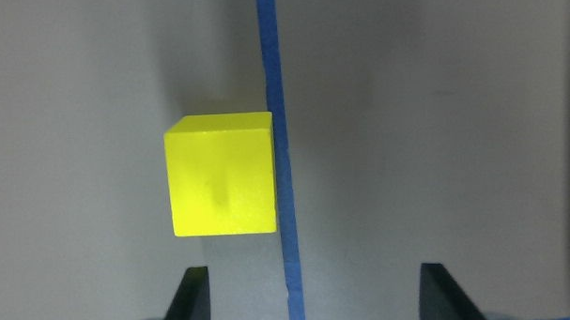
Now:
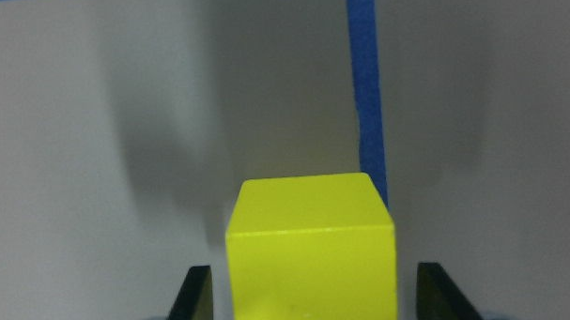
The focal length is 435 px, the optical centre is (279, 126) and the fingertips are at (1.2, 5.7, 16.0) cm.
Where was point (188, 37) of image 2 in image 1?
[146, 12]
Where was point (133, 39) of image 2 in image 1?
[108, 13]
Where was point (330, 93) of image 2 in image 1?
[245, 55]
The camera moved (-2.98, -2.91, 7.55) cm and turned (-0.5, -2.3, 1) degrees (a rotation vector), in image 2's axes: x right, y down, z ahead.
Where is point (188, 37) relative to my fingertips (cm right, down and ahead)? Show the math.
Match in image 1: (146, 12)
Lens distortion: small
Without the rotation = (146, 12) rotated by (0.5, 2.3, -1) degrees = (163, 11)
Parallax in y = 11 − 37 = -26 px
Pixels from centre = 11 − 126 = -115 px
Depth = (focal length × move down − pixels from centre × move ahead) ÷ parallax = (435 × (-2.91) − (-115) × 7.55) ÷ (-26) = (-1265.85 − (-868.25)) ÷ (-26) = -397.6 ÷ (-26) = 15.3 cm
Right of the camera = (x − centre x) × depth ÷ focal length = (188 − 279) × 15.3 ÷ 435 = -3.2 cm
Down from the camera = (y − centre y) × depth ÷ focal length = (37 − 126) × 15.3 ÷ 435 = -3.1 cm
Offset = (right, down, depth) − fingertips = (-3.2, -3.1, 15.3) − (1.2, 5.7, 16.0) = (-4.4, -8.8, -0.7) cm
Between the fingers? no
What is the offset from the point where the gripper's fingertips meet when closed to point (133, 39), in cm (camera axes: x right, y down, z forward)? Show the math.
Match in image 1: (108, 13)
Lens distortion: small
Without the rotation = (108, 13) rotated by (0.5, 2.3, -1) degrees = (126, 13)
Parallax in y = 13 − 39 = -26 px
Pixels from centre = 13 − 126 = -113 px
Depth = (focal length × move down − pixels from centre × move ahead) ÷ parallax = (435 × (-2.91) − (-113) × 7.55) ÷ (-26) = (-1265.85 − (-853.15)) ÷ (-26) = -412.7 ÷ (-26) = 15.9 cm
Right of the camera = (x − centre x) × depth ÷ focal length = (133 − 279) × 15.9 ÷ 435 = -5.3 cm
Down from the camera = (y − centre y) × depth ÷ focal length = (39 − 126) × 15.9 ÷ 435 = -3.2 cm
Offset = (right, down, depth) − fingertips = (-5.3, -3.2, 15.9) − (1.2, 5.7, 16.0) = (-6.5, -8.9, -0.1) cm
Between the fingers? no
